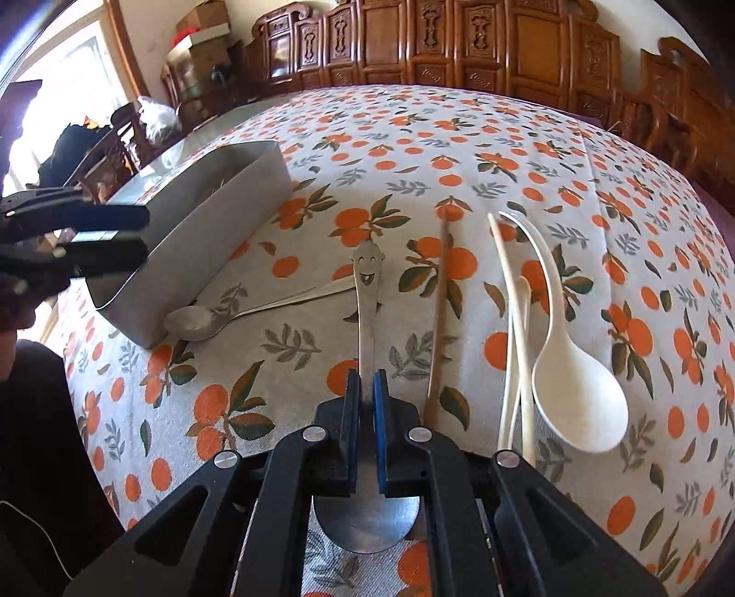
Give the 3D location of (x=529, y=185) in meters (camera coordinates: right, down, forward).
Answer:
(0.152, -0.116, 0.212)

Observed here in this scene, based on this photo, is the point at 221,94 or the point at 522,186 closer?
the point at 522,186

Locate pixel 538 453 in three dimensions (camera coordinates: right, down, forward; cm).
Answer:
(7.9, 6.6, 9.9)

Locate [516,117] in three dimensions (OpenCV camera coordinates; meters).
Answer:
(0.244, -0.311, 0.331)

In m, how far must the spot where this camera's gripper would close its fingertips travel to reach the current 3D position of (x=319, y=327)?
0.05

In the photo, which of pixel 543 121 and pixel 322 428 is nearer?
pixel 322 428

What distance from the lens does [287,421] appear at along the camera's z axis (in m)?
0.13

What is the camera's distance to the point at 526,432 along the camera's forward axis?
3.62 inches

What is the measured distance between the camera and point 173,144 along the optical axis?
1.27 meters

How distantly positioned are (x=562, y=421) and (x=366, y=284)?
12.8 centimetres

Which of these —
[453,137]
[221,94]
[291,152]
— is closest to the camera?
[453,137]

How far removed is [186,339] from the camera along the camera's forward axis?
0.542 feet

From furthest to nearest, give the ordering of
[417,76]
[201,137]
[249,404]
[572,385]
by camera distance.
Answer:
[417,76] → [201,137] → [249,404] → [572,385]

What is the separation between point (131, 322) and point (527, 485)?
22.4 centimetres

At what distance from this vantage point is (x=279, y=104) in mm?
578

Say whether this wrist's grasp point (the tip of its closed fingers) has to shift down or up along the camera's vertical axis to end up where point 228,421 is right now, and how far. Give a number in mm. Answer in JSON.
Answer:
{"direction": "down", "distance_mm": 24}

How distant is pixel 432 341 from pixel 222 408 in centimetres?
12.0

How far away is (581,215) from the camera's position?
0.598ft

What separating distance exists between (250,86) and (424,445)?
2.20m

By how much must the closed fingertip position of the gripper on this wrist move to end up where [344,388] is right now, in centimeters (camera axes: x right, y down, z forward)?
(-1.2, 0.2, 0.6)

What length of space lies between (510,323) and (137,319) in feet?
0.77

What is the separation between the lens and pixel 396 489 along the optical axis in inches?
2.59

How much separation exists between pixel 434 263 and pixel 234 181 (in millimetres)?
158

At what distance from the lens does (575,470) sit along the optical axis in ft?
0.29

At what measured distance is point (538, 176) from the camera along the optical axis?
220 mm

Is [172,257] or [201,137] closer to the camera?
[172,257]

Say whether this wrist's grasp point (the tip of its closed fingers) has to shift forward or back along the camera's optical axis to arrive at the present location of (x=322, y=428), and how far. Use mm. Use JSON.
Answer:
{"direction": "back", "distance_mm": 49}
